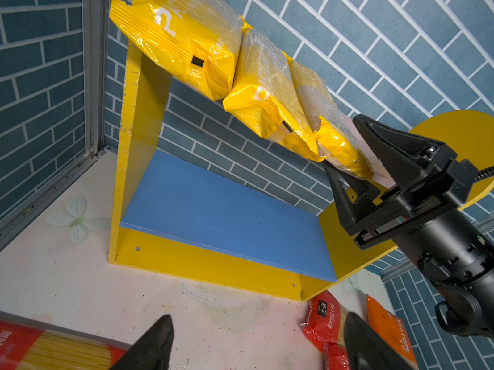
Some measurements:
Assuming x increases rightward, does the outermost pack seen at column 334, row 137 have a larger x-coordinate than the image's centre pixel?
Yes.
Numbering the items starting from the image's right edge, which gets number 1, the yellow PASTATIME spaghetti pack seen at column 186, row 34 or the outermost pack seen at column 334, row 137?
The outermost pack.
